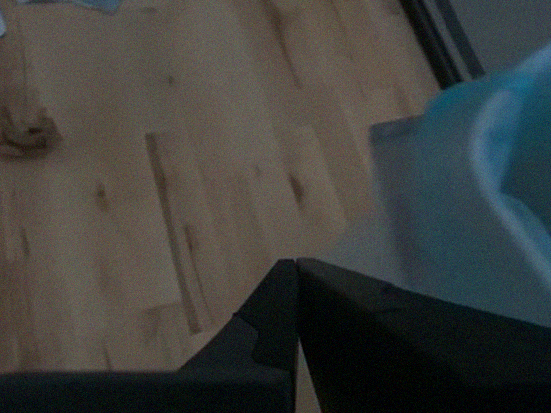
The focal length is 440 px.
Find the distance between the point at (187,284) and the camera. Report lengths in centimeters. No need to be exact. 39
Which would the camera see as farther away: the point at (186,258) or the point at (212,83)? point at (212,83)
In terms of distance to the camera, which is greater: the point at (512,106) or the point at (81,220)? point at (81,220)
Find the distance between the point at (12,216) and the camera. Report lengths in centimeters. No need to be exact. 37
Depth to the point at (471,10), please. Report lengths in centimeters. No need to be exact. 182
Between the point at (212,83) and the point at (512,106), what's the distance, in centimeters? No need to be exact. 36
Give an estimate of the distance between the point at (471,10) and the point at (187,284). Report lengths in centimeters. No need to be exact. 189
